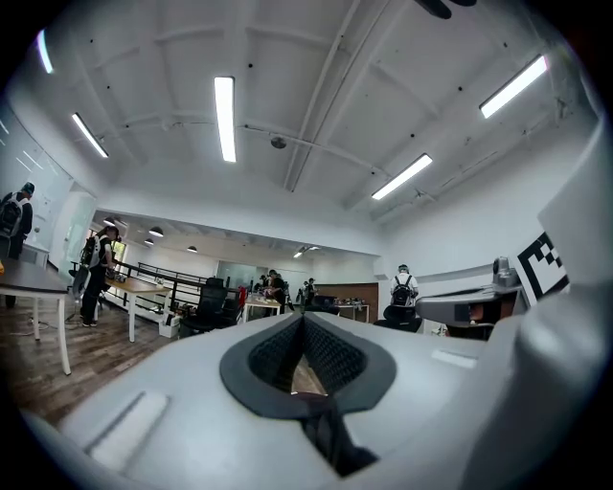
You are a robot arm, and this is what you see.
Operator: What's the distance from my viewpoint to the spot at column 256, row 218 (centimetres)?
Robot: 306.5 centimetres.
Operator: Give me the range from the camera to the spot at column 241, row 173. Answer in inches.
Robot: 127.6 inches.
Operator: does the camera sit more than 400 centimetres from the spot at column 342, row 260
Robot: Yes.
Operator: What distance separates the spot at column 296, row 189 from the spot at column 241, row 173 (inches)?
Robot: 56.1 inches.
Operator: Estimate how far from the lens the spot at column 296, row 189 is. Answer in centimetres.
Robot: 354.7 centimetres.
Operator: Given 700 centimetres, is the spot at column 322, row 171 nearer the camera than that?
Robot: Yes.
